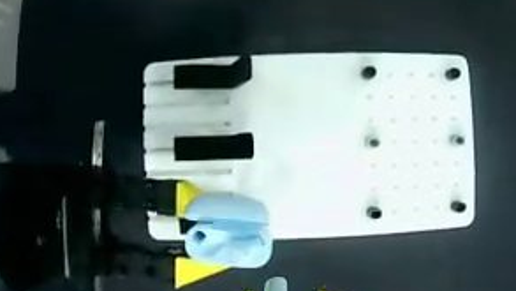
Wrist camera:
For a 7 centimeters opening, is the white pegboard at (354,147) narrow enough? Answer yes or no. No.
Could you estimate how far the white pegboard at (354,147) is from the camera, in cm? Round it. 32 centimeters.
